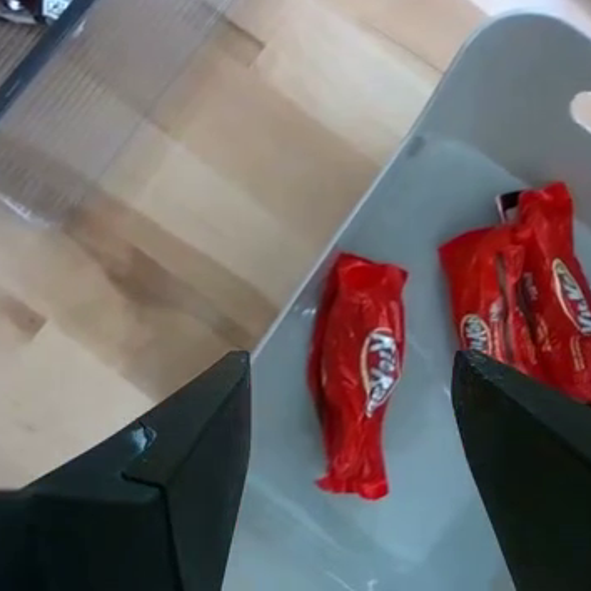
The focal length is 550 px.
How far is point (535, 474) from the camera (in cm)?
7.7
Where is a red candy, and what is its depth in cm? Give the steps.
Location: (358, 334)
Endpoints: (341, 493), (367, 260)
Span in the image = √((367 - 341)² + (493 - 260)²) = 234 px
Physical span ≈ 8.4 cm
Distance from the camera = focal length × physical span / span in the image = 550 × 8.4 / 234 = 19.7 cm
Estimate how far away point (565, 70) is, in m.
0.167
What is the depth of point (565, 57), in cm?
16.3
